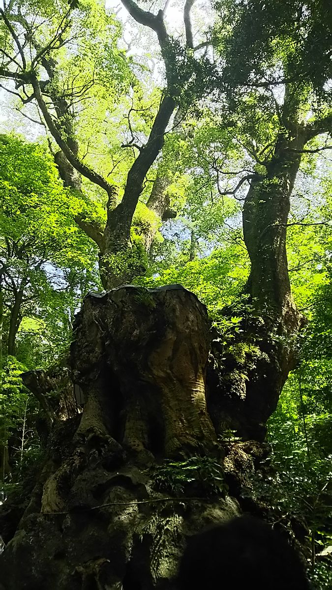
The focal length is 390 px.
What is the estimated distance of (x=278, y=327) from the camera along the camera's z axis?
5.50 metres

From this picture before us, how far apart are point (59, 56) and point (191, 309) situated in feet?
31.3

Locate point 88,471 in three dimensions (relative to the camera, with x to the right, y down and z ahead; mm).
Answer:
(-712, 1620, 3602)

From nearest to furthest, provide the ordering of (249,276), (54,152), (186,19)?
(249,276)
(186,19)
(54,152)

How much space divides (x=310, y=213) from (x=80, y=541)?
8169 millimetres

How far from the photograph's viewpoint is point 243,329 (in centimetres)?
549

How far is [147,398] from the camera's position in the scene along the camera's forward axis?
4477 mm

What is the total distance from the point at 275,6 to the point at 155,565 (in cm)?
570

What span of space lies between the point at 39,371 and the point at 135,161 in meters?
4.96

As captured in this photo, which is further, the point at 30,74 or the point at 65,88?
the point at 65,88

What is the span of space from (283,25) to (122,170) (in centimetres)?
917

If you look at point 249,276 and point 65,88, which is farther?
point 65,88

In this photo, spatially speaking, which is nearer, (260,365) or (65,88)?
(260,365)

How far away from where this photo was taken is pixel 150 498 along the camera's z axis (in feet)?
11.1

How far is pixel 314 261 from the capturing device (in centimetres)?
825

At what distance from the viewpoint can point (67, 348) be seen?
6.03 metres

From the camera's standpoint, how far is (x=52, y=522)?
3.46m

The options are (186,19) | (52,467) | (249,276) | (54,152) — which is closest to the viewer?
(52,467)

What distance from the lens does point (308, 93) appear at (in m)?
5.21

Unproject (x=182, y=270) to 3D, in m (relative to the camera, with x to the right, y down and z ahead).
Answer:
(0.35, -0.53, 8.56)

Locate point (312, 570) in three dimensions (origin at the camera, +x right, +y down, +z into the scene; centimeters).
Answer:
(102, 191, 273)

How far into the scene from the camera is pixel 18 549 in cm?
332

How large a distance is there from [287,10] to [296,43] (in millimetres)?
351
